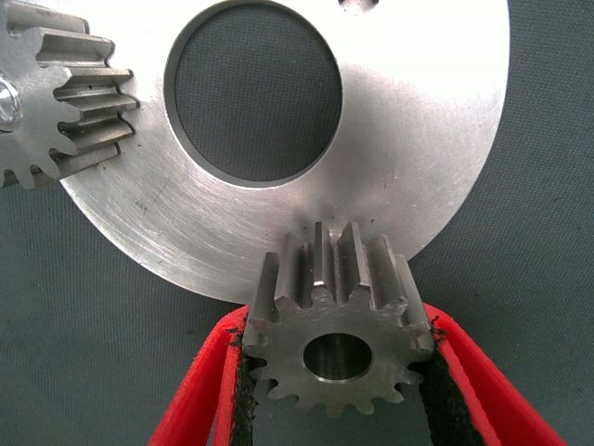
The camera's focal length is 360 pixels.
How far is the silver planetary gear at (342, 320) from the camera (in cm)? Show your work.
Real span ~ 4.0 cm
Edges: (255, 295), (432, 346)
Span in the image = sqrt((432 - 255)**2 + (346 - 295)**2) = 184 px
Distance = focal length * real span / span in the image = 360 * 4.0 / 184 = 7.8 cm
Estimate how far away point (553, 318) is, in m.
0.128
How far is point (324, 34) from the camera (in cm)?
9.5
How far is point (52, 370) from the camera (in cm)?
15.3
